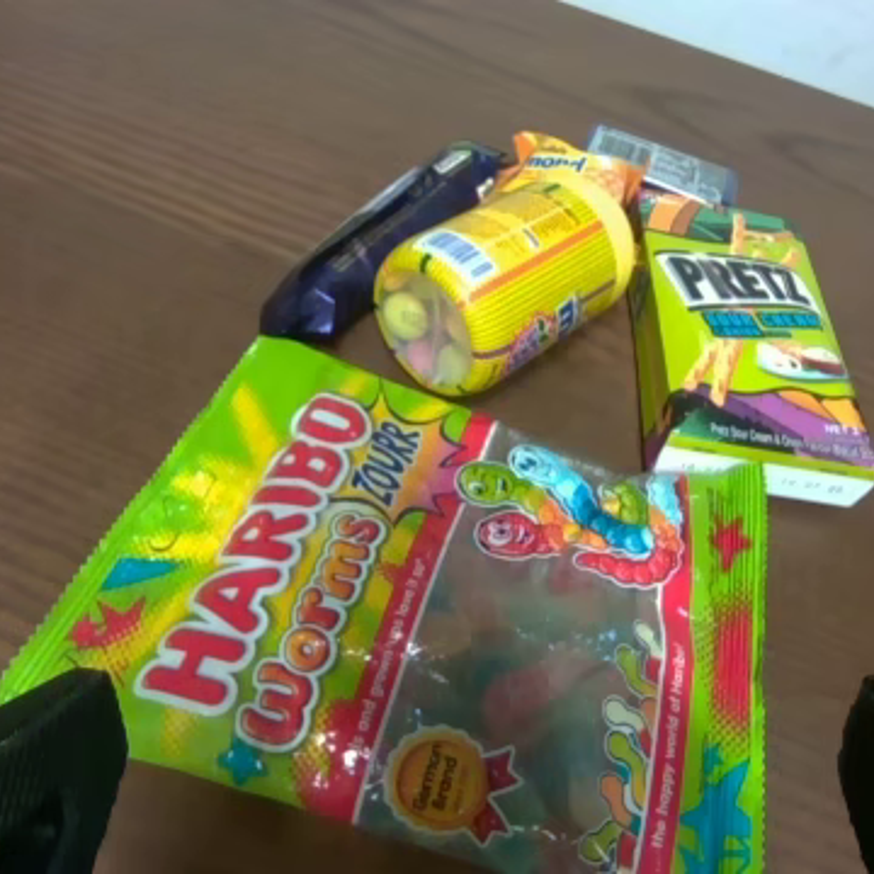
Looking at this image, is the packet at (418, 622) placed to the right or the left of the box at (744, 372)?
left
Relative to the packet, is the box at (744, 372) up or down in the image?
up
